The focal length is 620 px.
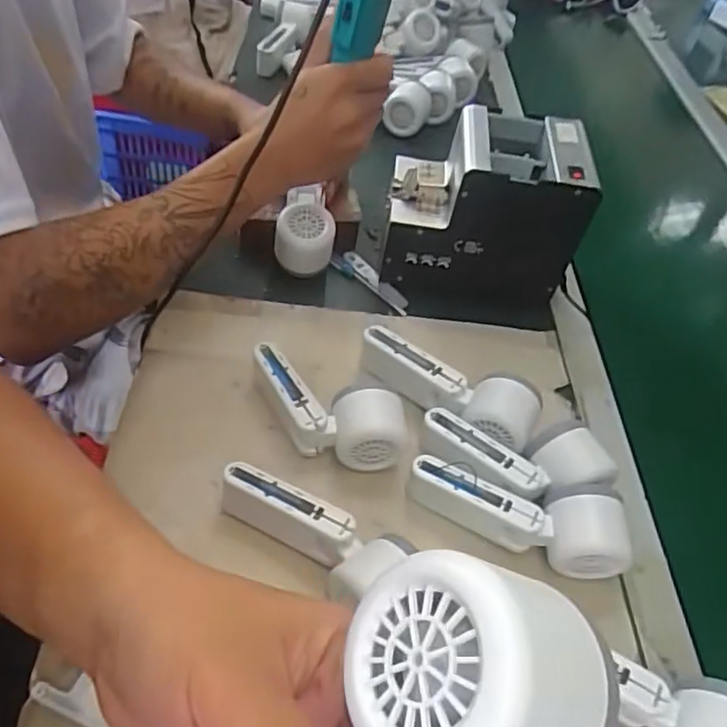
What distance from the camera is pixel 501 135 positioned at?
670mm

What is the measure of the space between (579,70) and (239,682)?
1686 millimetres

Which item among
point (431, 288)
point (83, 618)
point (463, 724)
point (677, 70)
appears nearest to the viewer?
point (463, 724)

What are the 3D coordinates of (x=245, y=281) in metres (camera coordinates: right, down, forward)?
(-0.125, -0.084, 0.645)

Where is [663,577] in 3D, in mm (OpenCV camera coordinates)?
(227, 164, 471)

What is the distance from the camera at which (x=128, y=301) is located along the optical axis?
50.1cm

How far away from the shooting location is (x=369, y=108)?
0.541 m

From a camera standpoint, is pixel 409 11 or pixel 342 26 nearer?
pixel 342 26

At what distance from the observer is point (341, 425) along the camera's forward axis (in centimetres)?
48.1

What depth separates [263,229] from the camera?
2.185ft

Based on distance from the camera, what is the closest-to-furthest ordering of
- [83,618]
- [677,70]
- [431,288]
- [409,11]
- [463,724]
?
[463,724] → [83,618] → [431,288] → [409,11] → [677,70]

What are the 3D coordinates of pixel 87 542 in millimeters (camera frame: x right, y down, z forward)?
(-109, 70, 231)

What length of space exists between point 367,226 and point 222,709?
2.120ft

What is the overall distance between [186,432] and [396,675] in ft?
1.265

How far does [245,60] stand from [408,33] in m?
0.246

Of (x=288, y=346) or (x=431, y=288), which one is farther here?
(x=431, y=288)

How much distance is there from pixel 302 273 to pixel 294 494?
0.921 ft

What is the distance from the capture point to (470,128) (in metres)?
0.659

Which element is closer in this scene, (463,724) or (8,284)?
(463,724)

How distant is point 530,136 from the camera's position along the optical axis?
66.8 centimetres

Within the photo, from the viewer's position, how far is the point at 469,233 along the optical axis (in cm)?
61.5

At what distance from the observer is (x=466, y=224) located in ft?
1.992

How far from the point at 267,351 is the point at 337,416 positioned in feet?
0.297
